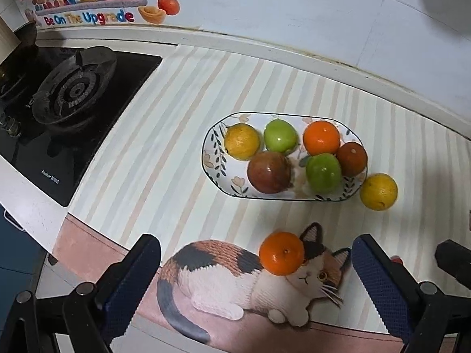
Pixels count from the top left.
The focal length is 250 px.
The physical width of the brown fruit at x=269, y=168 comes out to 0.064 meters.
